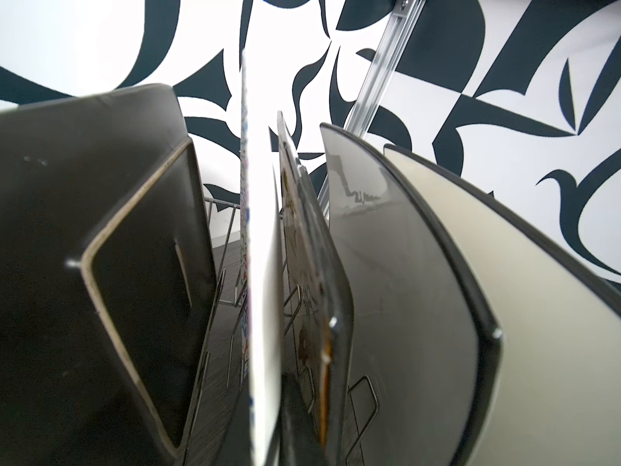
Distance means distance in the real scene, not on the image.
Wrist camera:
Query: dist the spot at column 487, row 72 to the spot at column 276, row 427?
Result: 57.2 cm
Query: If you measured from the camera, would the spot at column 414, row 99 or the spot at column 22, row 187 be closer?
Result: the spot at column 22, row 187
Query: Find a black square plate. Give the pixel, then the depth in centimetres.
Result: column 34, row 282, 5.6 cm
